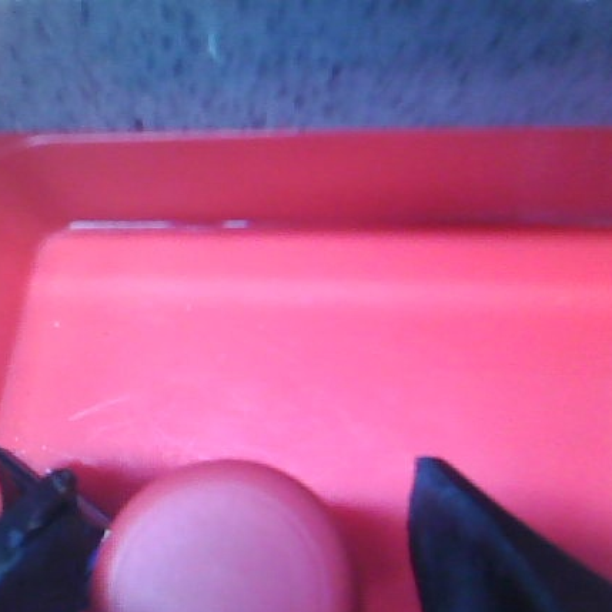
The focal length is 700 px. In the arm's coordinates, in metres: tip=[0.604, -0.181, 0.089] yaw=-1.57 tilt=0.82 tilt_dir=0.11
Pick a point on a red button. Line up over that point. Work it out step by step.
Red button: pixel (223, 572)
Where the gripper would land: (257, 518)
Gap right in the picture ≈ -0.002 m
Gap up in the picture ≈ -0.011 m
Picture right, in the arm's axes = (cos(yaw), sin(yaw)) = (cos(-1.57), sin(-1.57)) = (0.001, -1.000)
Picture up, in the arm's axes = (-sin(yaw), cos(yaw)) = (1.000, 0.001)
Move = gap right × picture right + gap up × picture up = -0.002 × (0.001, -1.000) + (-0.011) × (1.000, 0.001) = (-0.011, 0.002) m
Goal = tip + move = (0.604, -0.181) + (-0.011, 0.002) = (0.593, -0.179) m
Length of the move = √((-0.011)² + 0.002²) = 0.011 m
Lined up before moving (within 0.02 m)? 0.011 < 0.02, so yes
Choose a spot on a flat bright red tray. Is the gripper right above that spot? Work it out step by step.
Flat bright red tray: pixel (358, 328)
Where the gripper would land: (257, 518)
Gap right in the picture ≈ 0.023 m
Gap up in the picture ≈ 0.059 m
Picture right, in the arm's axes = (cos(yaw), sin(yaw)) = (cos(-1.57), sin(-1.57)) = (0.001, -1.000)
Picture up, in the arm's axes = (-sin(yaw), cos(yaw)) = (1.000, 0.001)
Move = gap right × picture right + gap up × picture up = 0.023 × (0.001, -1.000) + 0.059 × (1.000, 0.001) = (0.059, -0.023) m
Goal = tip + move = (0.604, -0.181) + (0.059, -0.023) = (0.663, -0.204) m
Length of the move = √(0.059² + (-0.023)²) = 0.063 m
Lined up (within 0.02 m)? 0.063 ≥ 0.02, so no
